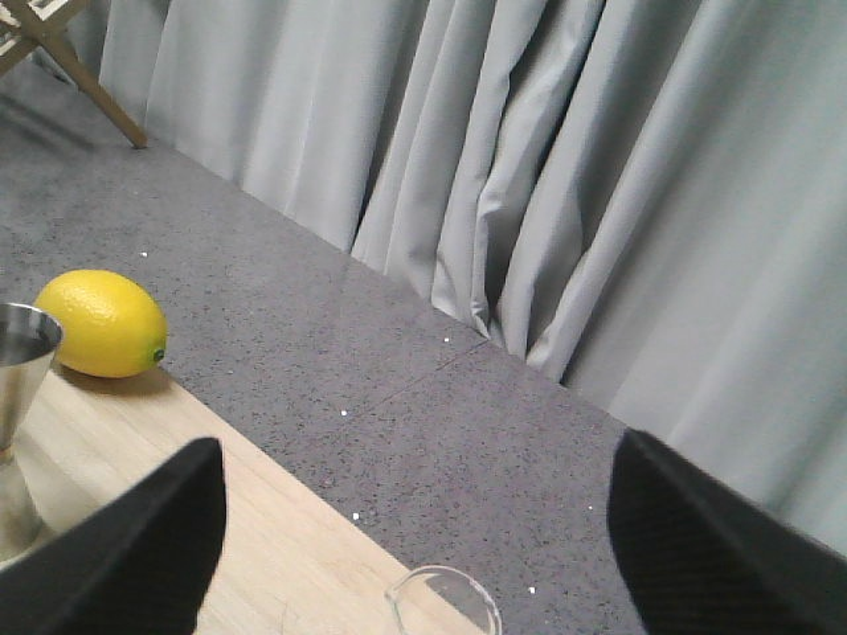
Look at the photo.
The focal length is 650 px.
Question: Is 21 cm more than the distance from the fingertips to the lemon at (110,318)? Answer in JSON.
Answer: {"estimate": false}

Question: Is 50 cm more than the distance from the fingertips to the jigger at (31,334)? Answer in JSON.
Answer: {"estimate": true}

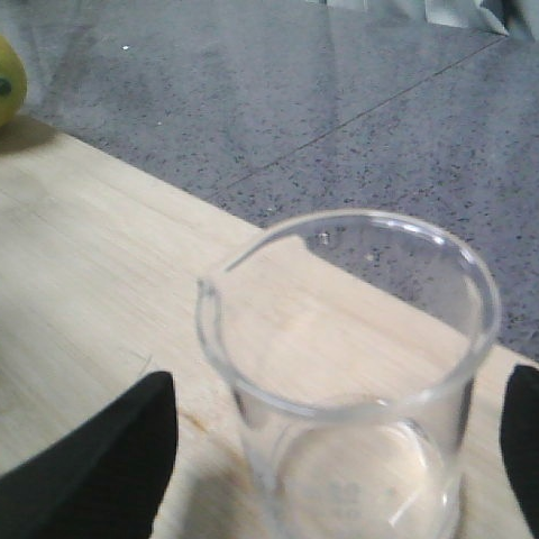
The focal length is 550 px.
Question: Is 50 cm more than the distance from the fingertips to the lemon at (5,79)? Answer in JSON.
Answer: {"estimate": true}

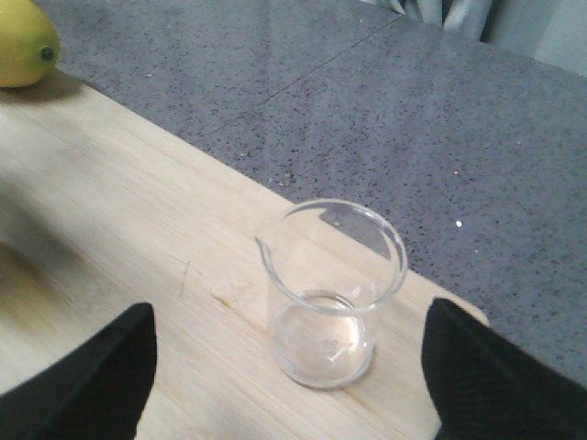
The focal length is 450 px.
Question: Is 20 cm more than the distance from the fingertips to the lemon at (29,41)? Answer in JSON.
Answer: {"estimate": false}

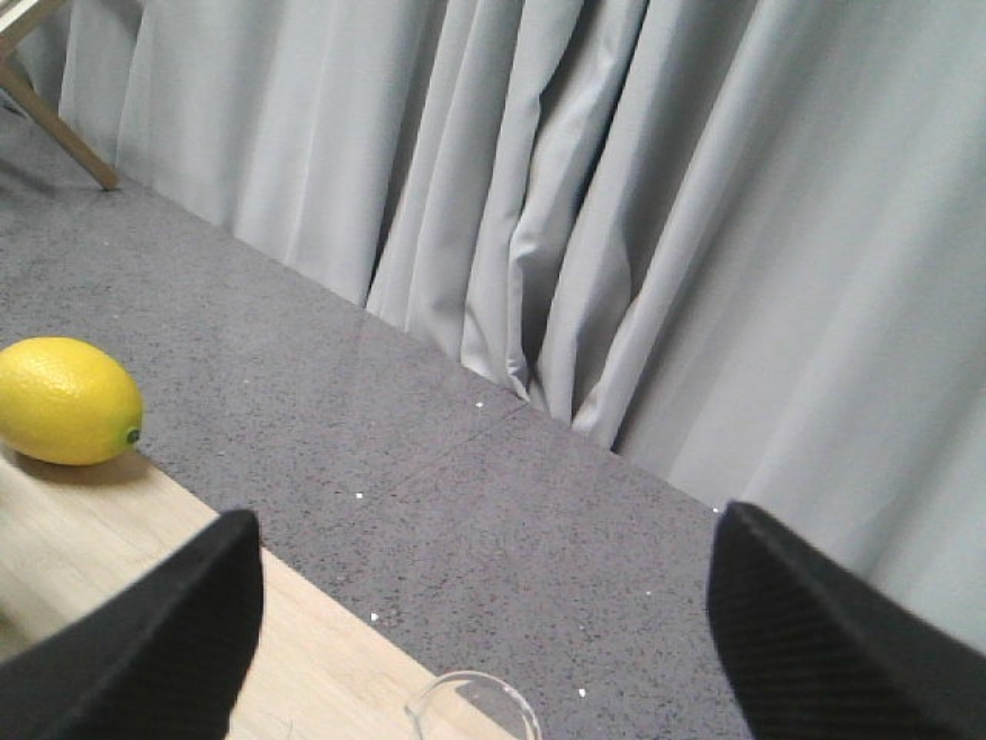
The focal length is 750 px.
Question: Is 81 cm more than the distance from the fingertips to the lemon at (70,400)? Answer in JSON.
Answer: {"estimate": true}

